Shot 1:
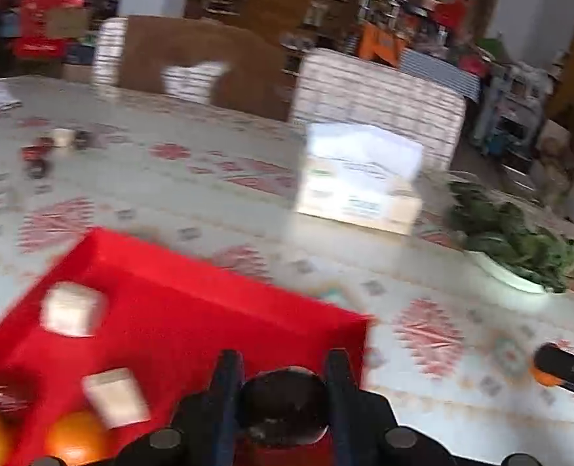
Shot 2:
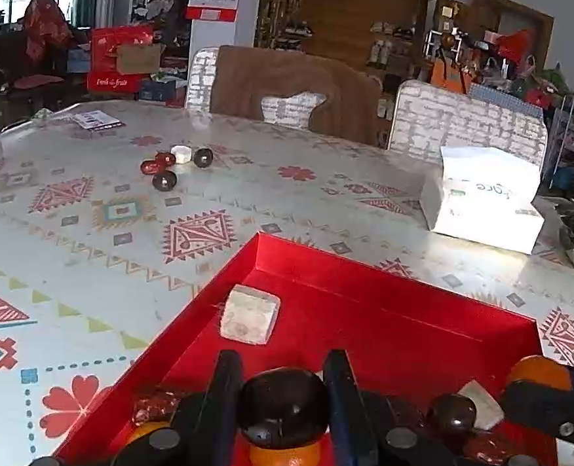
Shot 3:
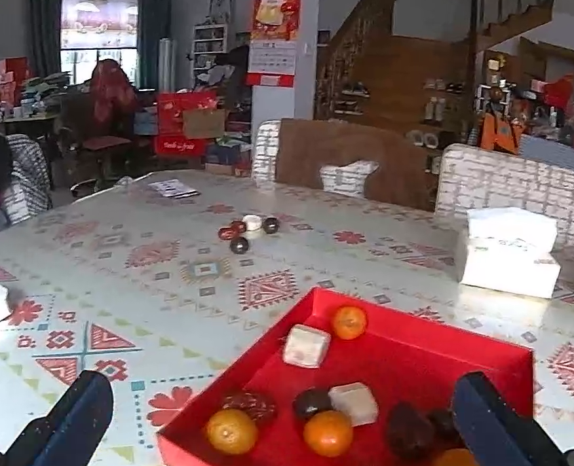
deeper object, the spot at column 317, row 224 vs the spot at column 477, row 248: The spot at column 317, row 224.
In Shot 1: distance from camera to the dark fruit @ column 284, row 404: 10.2 centimeters.
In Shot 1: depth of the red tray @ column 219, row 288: 30.2 centimeters.
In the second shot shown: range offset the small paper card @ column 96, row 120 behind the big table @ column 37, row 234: 34.4 centimeters.
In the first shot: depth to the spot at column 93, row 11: 221.9 centimeters.
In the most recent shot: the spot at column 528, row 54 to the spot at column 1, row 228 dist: 482.9 centimeters.
